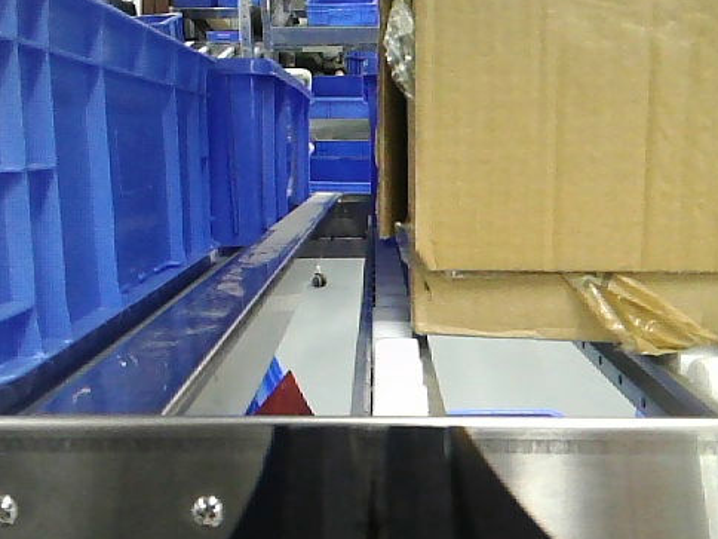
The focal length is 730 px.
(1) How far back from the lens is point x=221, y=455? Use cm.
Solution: It's roughly 19.6 cm from the lens.
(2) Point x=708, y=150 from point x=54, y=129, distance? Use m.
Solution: Roughly 0.289 m.
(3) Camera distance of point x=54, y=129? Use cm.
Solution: That's 32.5 cm.
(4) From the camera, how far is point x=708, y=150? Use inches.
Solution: It's 13.0 in away.
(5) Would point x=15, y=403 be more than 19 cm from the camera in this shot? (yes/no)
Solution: Yes.
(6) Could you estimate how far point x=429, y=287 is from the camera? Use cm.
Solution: Somewhere near 36.6 cm.
